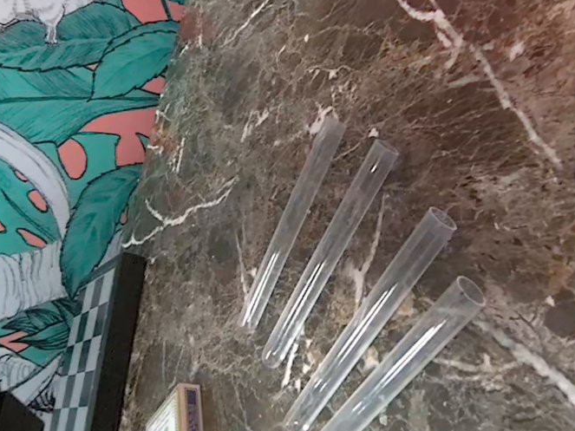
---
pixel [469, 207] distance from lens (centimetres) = 27.2
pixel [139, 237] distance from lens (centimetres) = 67.0
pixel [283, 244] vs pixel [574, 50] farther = pixel [283, 244]
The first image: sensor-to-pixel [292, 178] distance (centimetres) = 41.4
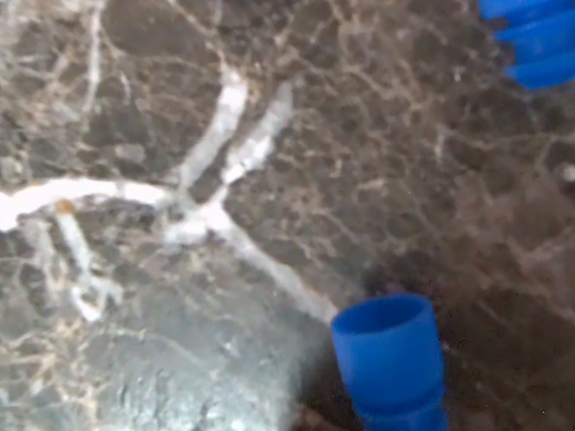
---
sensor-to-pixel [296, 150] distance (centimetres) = 10.0
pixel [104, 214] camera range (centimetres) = 11.4
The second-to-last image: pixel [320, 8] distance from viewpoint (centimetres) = 43.6
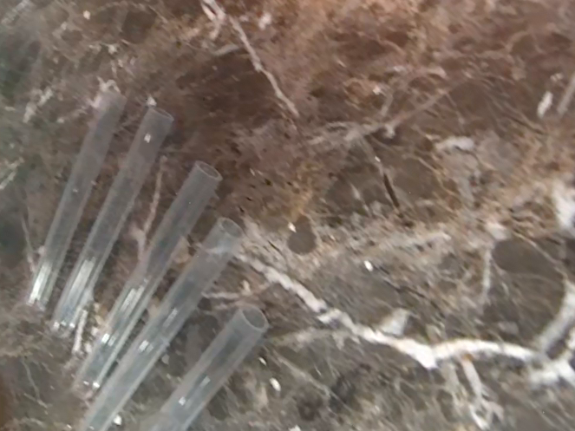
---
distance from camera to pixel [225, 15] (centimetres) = 33.1
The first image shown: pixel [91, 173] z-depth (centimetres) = 74.3
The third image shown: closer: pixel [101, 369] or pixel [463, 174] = pixel [463, 174]
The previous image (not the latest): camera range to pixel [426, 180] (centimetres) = 9.4
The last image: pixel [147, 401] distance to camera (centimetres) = 31.8
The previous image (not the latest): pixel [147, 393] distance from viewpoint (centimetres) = 11.6
